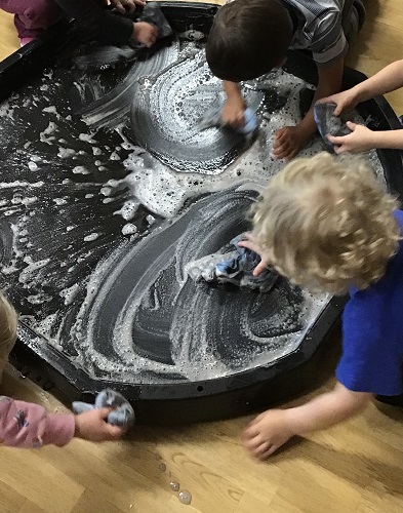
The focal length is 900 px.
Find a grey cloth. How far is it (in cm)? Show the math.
Pixel: (232, 268)
Opposite edges: (189, 263), (277, 274)
Apparent size = sqrt((277 - 189)**2 + (274 - 263)**2) = 89 px
True size ~ 17.0 cm
Distance from the camera = focal length * true size / apparent size = 900 * 17.0 / 89 = 171.9 cm
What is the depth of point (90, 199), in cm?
187.3
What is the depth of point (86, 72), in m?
2.05
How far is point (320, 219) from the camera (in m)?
1.25
